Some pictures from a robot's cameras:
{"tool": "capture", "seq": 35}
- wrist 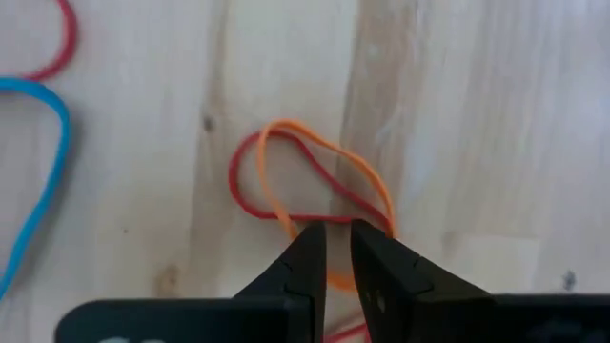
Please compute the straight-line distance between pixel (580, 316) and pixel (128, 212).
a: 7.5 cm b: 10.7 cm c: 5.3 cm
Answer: b
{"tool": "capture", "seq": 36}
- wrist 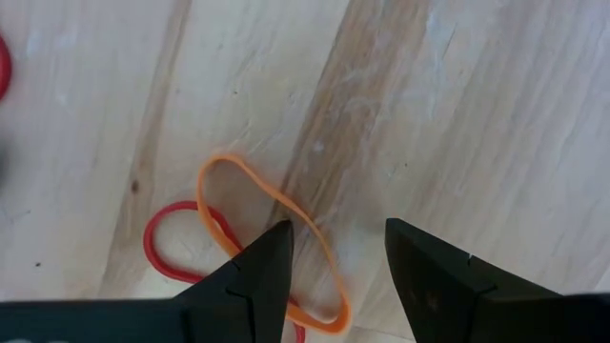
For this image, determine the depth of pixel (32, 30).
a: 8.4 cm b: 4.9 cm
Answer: a
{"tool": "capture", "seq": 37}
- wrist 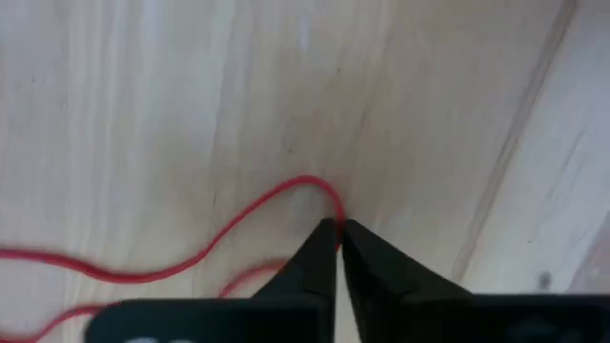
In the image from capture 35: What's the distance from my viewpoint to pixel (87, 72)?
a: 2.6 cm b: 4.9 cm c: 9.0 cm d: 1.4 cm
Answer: c
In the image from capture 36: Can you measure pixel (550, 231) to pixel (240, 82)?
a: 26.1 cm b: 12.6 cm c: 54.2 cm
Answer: b
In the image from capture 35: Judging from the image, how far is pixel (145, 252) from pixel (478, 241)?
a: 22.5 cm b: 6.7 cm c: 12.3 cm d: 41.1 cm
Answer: c
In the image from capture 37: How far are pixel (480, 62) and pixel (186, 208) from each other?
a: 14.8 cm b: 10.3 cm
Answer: b
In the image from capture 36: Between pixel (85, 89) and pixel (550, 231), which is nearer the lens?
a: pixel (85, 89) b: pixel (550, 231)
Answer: a
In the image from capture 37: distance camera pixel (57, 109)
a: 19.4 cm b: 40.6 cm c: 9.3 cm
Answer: c
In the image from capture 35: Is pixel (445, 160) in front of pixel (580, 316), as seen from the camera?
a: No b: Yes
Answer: a
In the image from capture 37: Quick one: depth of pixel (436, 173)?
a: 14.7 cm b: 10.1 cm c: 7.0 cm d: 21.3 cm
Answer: b
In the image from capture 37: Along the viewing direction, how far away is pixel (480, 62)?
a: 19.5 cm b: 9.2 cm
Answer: b
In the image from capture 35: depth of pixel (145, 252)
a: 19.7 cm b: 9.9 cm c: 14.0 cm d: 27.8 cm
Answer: b
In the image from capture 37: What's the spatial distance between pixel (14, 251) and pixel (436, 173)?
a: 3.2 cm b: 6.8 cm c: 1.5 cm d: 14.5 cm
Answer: d
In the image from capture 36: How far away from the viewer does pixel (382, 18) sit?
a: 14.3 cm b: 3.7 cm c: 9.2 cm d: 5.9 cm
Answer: c
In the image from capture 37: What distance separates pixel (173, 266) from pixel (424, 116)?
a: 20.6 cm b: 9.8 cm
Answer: b
